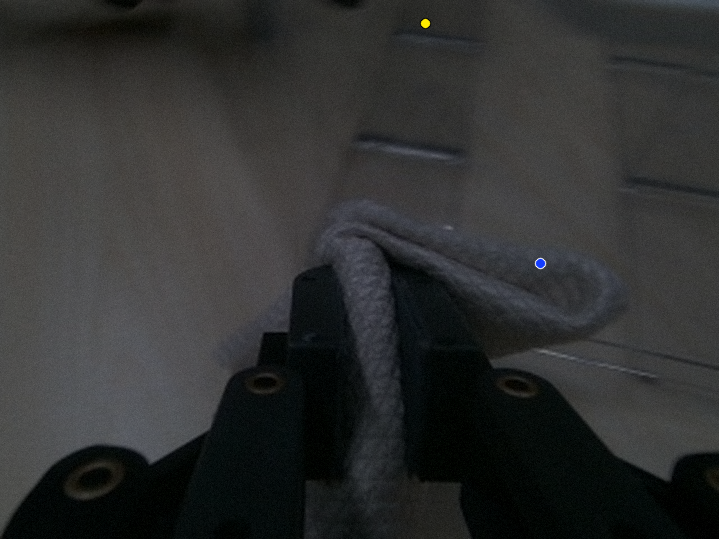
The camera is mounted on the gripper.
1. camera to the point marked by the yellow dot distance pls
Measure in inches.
9.8
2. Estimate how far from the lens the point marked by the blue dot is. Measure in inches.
4.2
